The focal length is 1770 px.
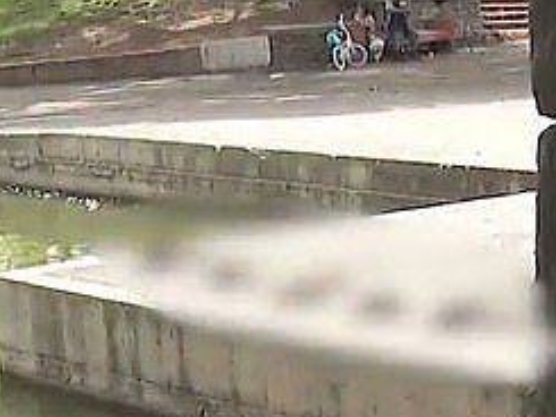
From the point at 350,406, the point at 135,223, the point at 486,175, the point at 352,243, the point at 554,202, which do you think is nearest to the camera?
the point at 554,202

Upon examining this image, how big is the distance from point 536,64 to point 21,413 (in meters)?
5.38

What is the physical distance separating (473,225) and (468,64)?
32.7 feet

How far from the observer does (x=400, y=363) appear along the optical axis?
5.88 m

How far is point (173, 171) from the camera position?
12600 mm

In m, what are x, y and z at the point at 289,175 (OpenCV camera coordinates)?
(0.07, -0.22, 11.66)

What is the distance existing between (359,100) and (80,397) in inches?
310

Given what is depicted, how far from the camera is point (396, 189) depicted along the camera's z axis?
35.6 ft

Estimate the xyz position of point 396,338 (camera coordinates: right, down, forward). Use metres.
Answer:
(0.39, 0.43, 5.88)

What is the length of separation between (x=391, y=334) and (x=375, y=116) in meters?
7.80

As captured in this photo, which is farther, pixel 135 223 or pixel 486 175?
pixel 135 223

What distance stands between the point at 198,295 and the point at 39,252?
445cm

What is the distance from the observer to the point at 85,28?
20.7 m

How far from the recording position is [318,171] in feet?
37.4

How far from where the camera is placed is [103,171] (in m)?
13.2

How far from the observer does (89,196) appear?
13298 mm

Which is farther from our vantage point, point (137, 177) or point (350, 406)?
point (137, 177)

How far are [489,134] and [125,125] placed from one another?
11.7 ft

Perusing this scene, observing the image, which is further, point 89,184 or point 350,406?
point 89,184

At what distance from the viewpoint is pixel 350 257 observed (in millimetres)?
7306

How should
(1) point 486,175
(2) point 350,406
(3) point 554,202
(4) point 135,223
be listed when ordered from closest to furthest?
(3) point 554,202, (2) point 350,406, (1) point 486,175, (4) point 135,223

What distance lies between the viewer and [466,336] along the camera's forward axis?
4658mm

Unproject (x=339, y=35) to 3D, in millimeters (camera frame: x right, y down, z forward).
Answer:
(613, -1741, 17773)
